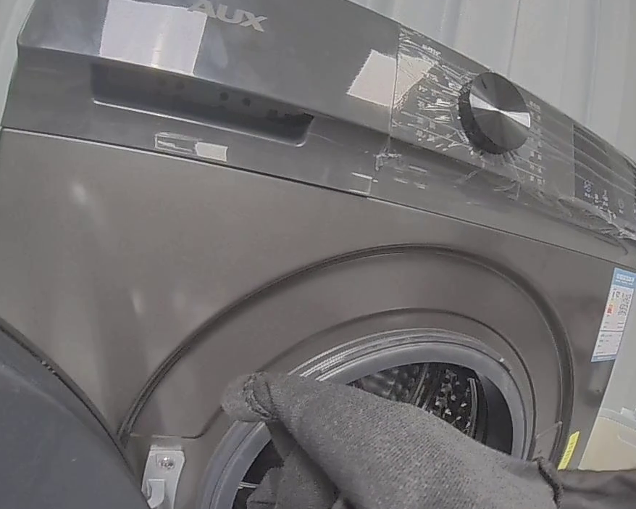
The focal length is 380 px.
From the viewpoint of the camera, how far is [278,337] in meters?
0.240

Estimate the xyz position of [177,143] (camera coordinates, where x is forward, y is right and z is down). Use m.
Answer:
(0.193, -0.075, -0.058)

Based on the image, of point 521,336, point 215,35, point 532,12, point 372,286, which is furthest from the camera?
point 532,12

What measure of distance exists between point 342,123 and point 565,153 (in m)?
0.213

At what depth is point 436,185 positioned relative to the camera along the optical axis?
0.792ft

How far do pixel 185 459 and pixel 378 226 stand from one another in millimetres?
204

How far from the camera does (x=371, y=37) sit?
0.218 m

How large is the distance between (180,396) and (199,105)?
171mm

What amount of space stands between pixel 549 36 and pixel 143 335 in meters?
1.283

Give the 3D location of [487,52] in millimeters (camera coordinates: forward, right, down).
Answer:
(858, 430, -544)

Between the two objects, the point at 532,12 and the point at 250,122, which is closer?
the point at 250,122

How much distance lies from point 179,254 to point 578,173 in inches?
12.94

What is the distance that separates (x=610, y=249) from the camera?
319mm

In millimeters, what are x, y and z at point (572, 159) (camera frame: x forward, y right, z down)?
(283, 225, -88)

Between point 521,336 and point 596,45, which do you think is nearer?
point 521,336

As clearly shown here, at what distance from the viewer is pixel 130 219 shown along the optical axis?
194 mm

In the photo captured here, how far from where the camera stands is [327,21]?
0.208 metres

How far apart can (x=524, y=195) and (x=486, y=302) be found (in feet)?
0.306

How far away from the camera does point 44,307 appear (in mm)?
188

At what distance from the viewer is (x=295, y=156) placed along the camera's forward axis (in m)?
0.212

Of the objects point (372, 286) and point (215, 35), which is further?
point (372, 286)

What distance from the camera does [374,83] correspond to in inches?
8.53

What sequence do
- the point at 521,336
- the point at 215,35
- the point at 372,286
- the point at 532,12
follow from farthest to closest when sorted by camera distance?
the point at 532,12, the point at 521,336, the point at 372,286, the point at 215,35
